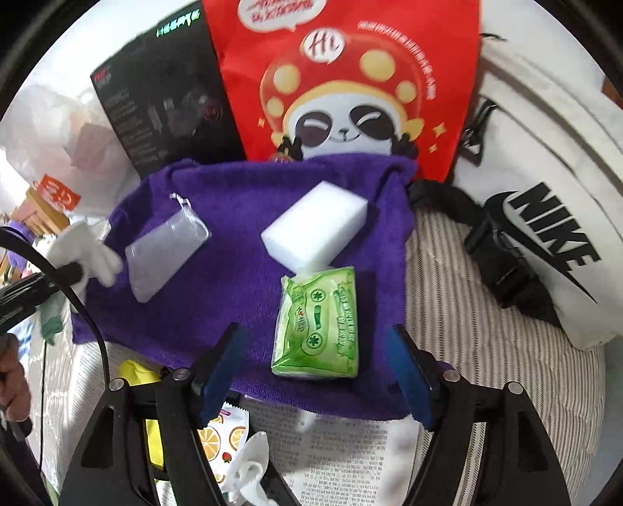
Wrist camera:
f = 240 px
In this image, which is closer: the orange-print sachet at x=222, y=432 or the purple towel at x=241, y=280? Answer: orange-print sachet
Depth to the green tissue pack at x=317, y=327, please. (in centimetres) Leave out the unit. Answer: 14.0
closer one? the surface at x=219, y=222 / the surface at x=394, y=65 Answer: surface at x=394, y=65
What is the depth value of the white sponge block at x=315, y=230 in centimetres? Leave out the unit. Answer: 18.1
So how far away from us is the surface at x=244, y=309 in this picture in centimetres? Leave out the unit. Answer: 18.5
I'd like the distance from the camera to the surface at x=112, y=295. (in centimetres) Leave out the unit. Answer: 20.1
